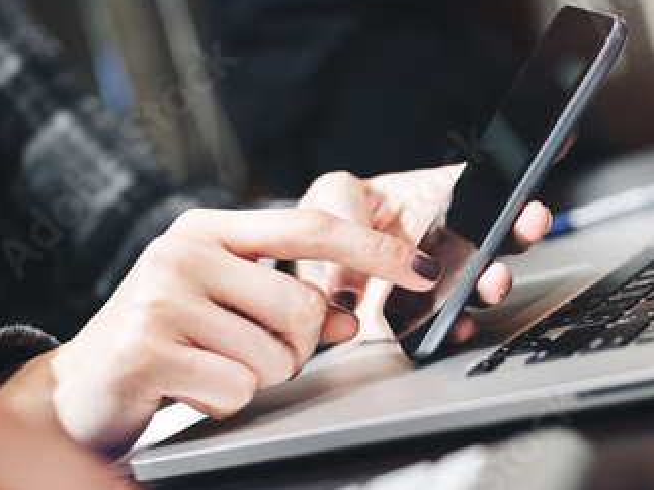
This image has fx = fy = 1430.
Input: I need the actual distance from the surface at (389, 191) to the smartphone near (505, 169), not the on-screen one.
Output: ~9.9 centimeters
Input: The surface at (389, 191) vs the smartphone near (505, 169): is the first one nearer the camera? Answer yes or no.
Output: no
Input: How far away from the viewer does the surface at (213, 454) sit?
Output: ~44.3 centimeters
Input: Which one is more in the foreground, the surface at (110, 393) or the surface at (561, 456)?
Output: the surface at (561, 456)
Input: Length of the straight line joining the surface at (213, 454) and the surface at (110, 393)?
Output: ~3.9 centimeters
